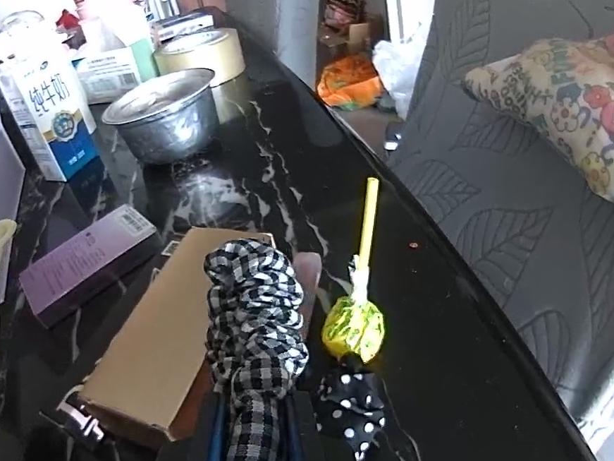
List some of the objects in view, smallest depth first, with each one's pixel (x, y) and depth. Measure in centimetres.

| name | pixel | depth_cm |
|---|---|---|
| brown cardboard box | [139, 390] | 15.1 |
| yellow wrapped lollipop | [354, 324] | 16.7 |
| purple small box | [65, 278] | 24.4 |
| metal bowl | [171, 117] | 29.6 |
| tape roll | [220, 51] | 43.3 |
| brown cardboard box | [361, 37] | 191.5 |

